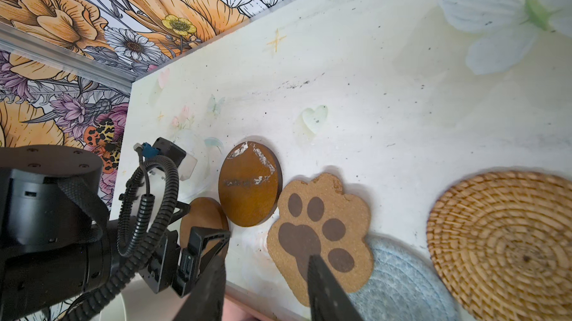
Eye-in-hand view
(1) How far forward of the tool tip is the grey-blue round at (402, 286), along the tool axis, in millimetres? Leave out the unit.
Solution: 50
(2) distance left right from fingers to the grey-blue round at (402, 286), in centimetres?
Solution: right: 11.5
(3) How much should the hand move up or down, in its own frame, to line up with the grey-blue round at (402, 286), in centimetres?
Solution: down: 9.5
